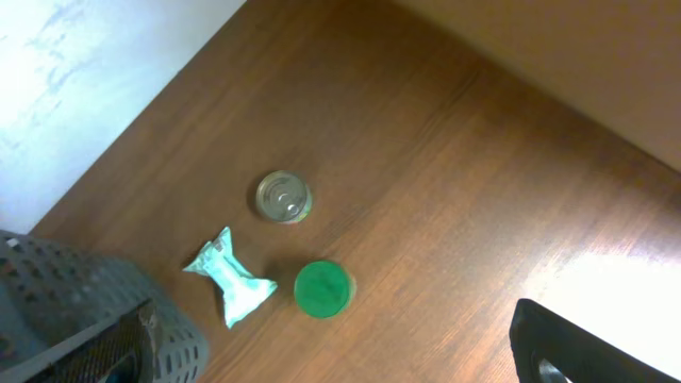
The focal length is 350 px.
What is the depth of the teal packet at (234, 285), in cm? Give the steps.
Physical span: about 11.3 cm
Opposite edges: (202, 248), (254, 308)
Apparent span = sqrt((254 - 202)^2 + (308 - 248)^2) = 79 px
Distance = focal length * physical span / apparent span = 350 * 11.3 / 79 = 50.1 cm
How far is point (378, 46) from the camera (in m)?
0.562
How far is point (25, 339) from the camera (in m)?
0.236
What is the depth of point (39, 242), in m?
0.365
